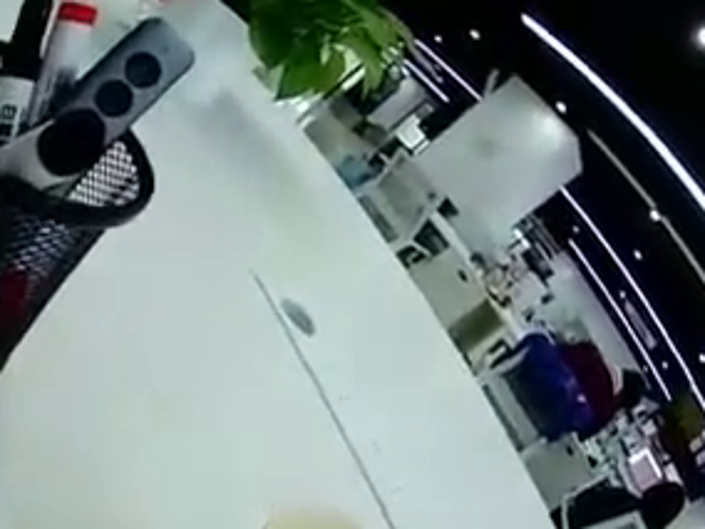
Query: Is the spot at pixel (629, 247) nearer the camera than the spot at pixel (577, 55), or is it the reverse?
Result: The spot at pixel (577, 55), by the look of it.
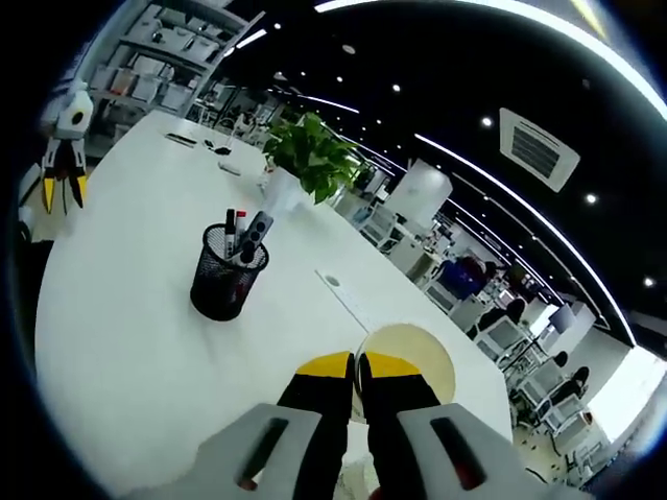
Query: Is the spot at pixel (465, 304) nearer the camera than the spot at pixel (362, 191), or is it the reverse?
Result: The spot at pixel (465, 304), by the look of it.
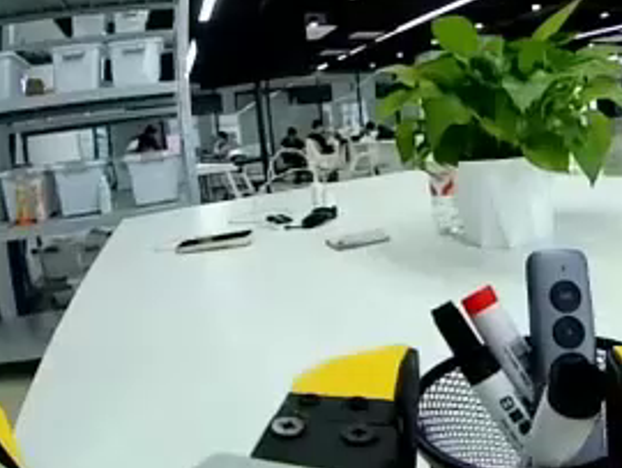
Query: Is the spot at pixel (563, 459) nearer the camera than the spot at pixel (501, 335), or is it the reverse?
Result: The spot at pixel (563, 459), by the look of it.
